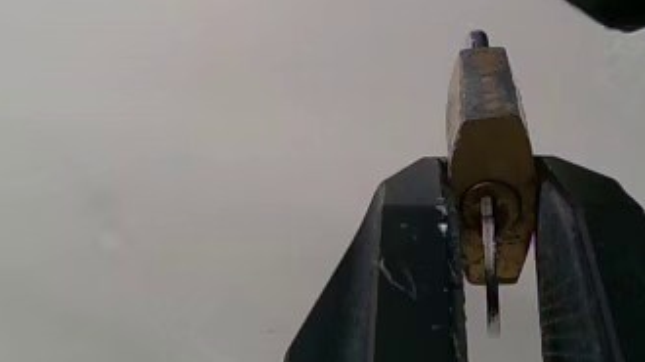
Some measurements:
Estimate depth: the brass padlock.
[1] 95mm
[2] 136mm
Answer: 1
Could you tell me the width of the brass padlock?
[1] 21mm
[2] 11mm
Answer: 2
